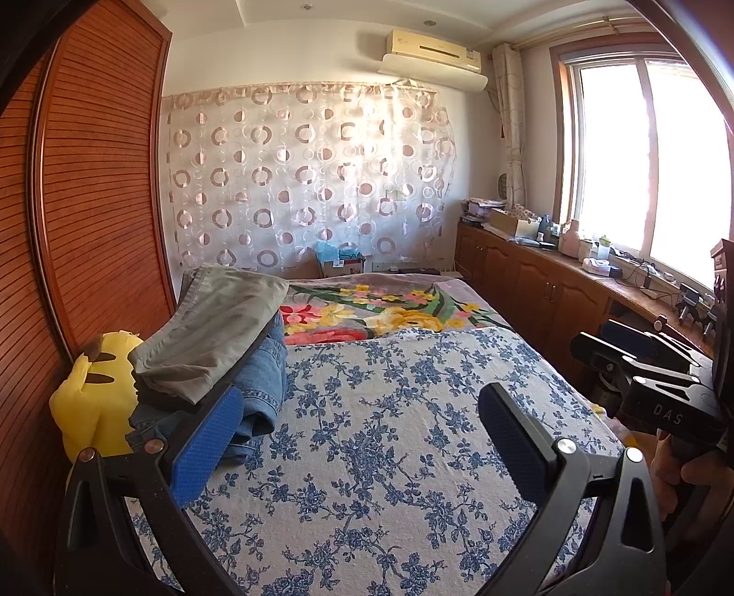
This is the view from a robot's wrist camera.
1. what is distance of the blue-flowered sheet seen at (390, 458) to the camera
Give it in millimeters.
284 millimeters
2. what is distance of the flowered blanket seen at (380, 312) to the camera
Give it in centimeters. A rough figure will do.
120 centimeters
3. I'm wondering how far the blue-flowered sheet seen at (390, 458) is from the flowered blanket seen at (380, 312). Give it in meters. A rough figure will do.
0.93 meters
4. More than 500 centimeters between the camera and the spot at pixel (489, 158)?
No
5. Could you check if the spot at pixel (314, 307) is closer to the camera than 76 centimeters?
No
